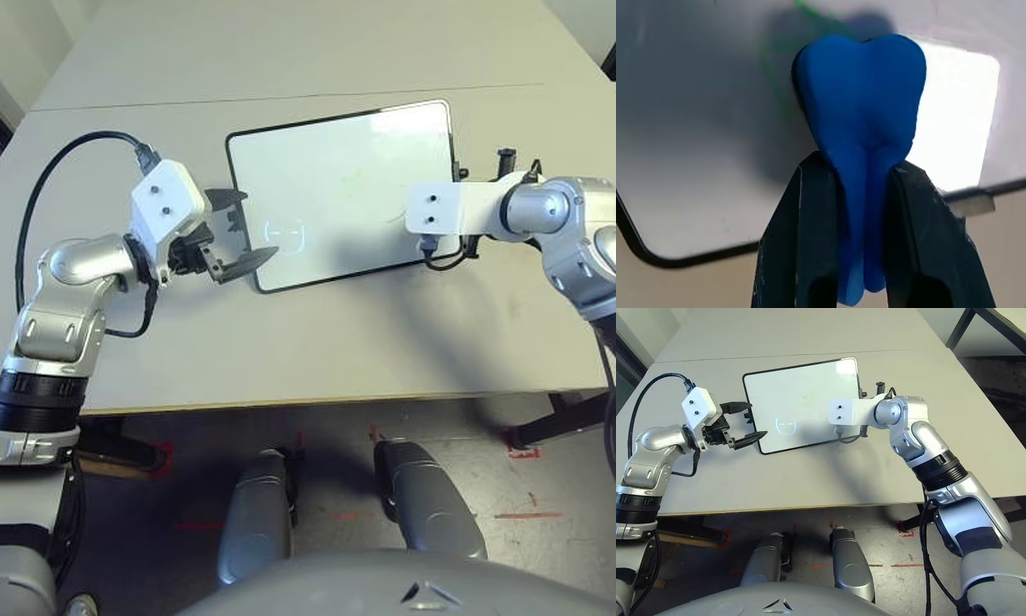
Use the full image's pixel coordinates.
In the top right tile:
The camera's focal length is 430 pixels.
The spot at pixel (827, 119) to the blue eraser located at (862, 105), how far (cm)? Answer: ~1.0 centimeters
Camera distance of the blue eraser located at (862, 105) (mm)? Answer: ~105 millimeters
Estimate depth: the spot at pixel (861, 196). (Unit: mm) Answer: ~107 millimeters
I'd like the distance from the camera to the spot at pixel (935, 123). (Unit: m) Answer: ~0.138 meters
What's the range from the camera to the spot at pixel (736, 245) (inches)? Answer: ~5.7 inches
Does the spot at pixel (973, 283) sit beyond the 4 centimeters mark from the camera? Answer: Yes
